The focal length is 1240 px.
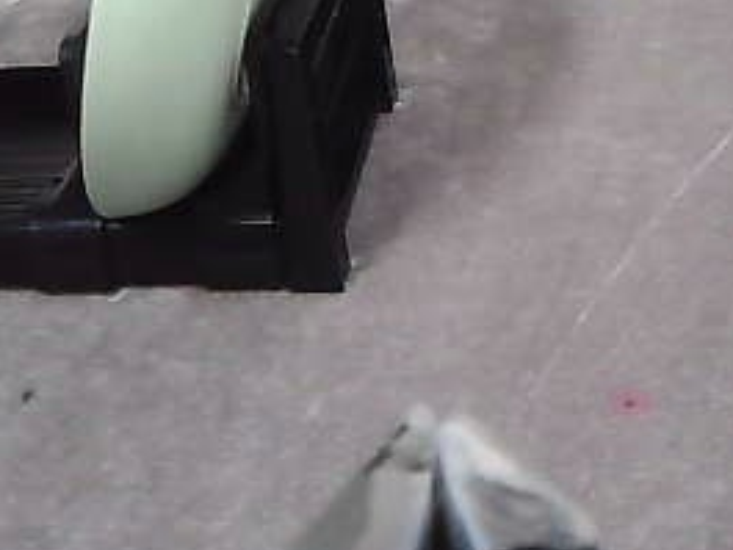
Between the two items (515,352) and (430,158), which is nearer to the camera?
(515,352)

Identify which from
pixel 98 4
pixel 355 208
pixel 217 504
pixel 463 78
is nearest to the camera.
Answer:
pixel 98 4

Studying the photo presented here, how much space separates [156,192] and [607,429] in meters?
0.14

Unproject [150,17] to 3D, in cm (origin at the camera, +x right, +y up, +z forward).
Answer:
(-4.9, 5.8, 28.3)

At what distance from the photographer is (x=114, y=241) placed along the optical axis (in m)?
0.38

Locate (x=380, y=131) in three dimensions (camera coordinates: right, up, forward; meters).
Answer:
(0.005, 0.052, 0.445)

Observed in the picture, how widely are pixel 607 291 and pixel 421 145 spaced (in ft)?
0.35

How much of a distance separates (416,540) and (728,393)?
22.4 centimetres

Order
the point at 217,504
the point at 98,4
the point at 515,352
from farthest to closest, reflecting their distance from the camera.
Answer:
the point at 515,352
the point at 217,504
the point at 98,4

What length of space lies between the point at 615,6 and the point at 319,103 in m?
0.20

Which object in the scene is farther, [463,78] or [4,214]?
[463,78]

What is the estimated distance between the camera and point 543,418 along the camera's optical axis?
315 mm

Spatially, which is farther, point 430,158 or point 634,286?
point 430,158

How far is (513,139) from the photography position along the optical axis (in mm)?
427

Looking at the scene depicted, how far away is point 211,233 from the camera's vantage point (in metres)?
0.37

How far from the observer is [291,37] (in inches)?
12.84

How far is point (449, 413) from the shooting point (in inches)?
12.69

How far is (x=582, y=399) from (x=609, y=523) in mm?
42

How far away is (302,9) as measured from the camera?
1.114 feet

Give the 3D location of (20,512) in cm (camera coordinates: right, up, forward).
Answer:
(-8.4, -5.8, 31.6)

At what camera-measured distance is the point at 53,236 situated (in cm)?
38.0

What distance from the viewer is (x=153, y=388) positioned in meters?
0.35

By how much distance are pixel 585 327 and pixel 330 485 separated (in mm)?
84
